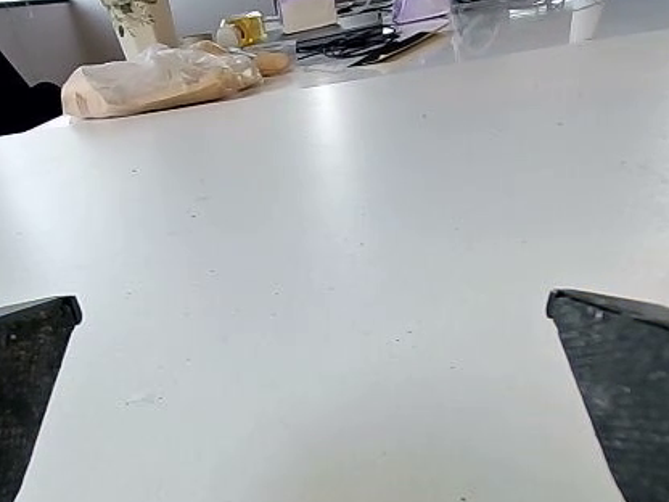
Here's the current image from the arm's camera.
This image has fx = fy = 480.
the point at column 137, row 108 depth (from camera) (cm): 52
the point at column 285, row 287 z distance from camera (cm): 19
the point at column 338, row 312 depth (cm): 17
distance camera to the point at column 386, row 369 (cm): 14
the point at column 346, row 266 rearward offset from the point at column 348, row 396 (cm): 6
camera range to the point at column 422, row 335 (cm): 15
